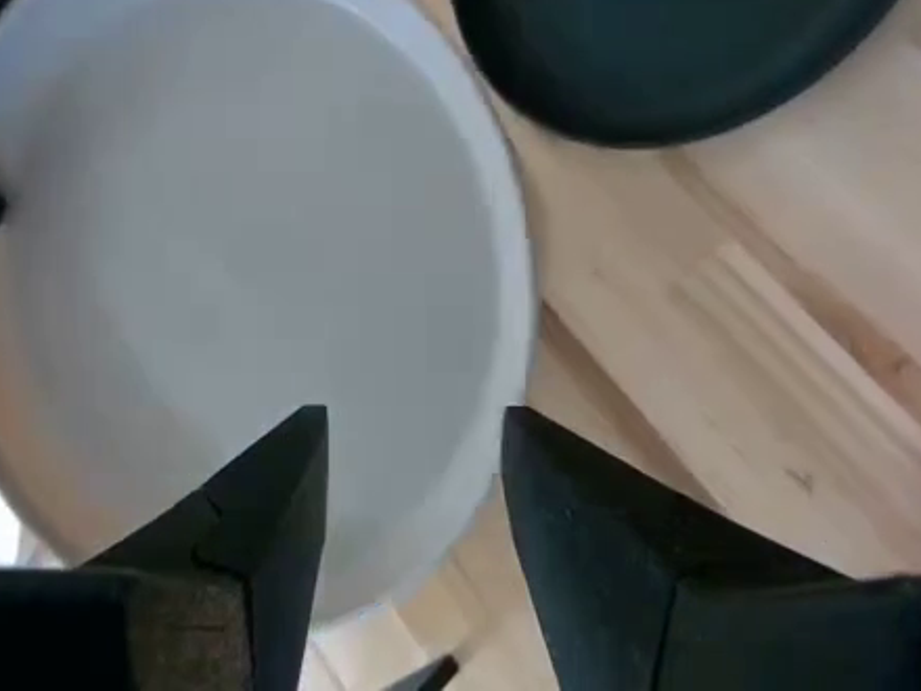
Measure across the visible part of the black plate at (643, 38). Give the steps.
Real size ~ 16.5 cm
Opposite edges: (467, 41), (857, 41)
Size in the image = 857 - 467 = 390 px
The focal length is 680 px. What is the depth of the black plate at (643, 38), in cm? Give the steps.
Depth = focal length * real size / size in the image = 680 * 16.5 / 390 = 28.8 cm
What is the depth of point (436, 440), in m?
0.166
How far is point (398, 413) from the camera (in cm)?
17.3
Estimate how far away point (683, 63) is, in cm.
30.2
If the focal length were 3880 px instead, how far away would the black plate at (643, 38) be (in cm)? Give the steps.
Depth = focal length * real size / size in the image = 3880 * 16.5 / 390 = 164.2 cm
